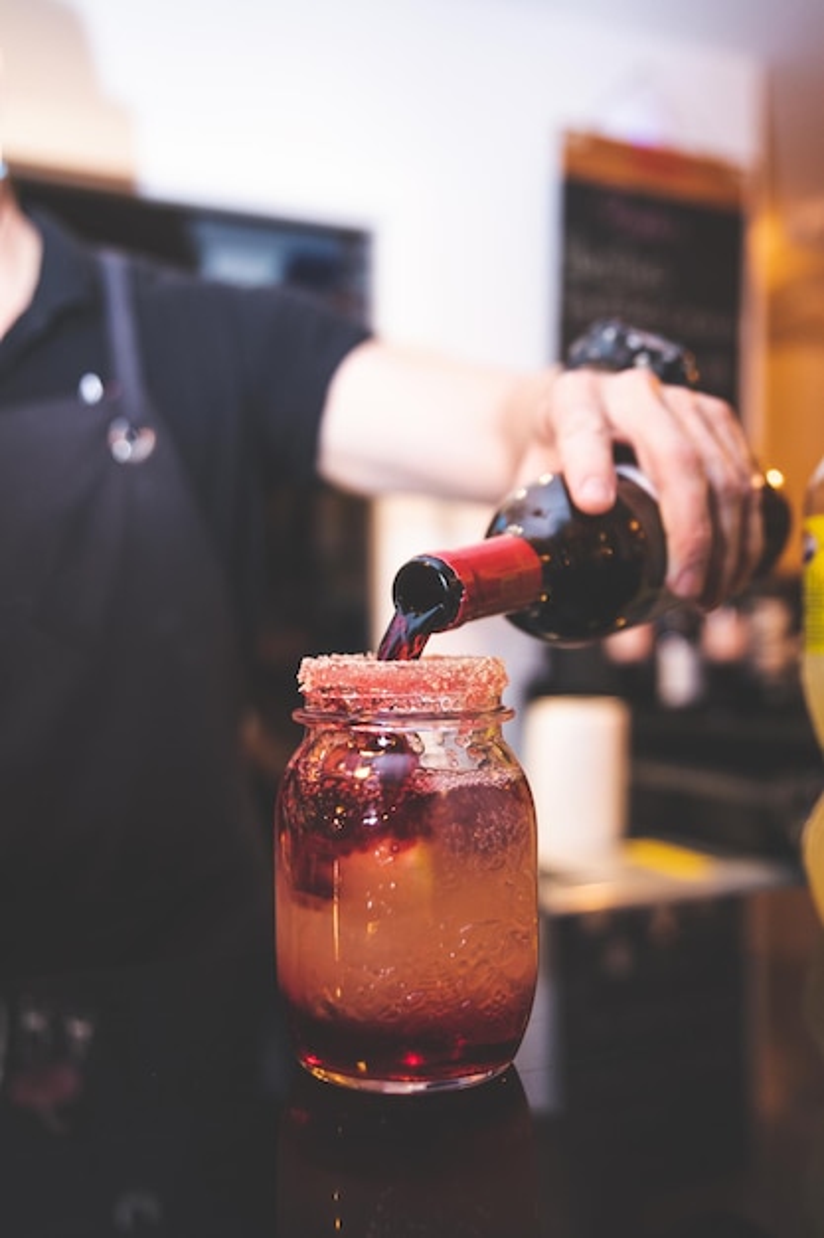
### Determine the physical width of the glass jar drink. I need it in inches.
I'd estimate 3.4 inches.

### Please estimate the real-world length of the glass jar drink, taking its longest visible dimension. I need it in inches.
About 5.6 inches, I think.

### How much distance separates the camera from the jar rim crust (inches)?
It's about 24.5 inches away.

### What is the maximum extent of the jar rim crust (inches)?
I'd say 2.7 inches.

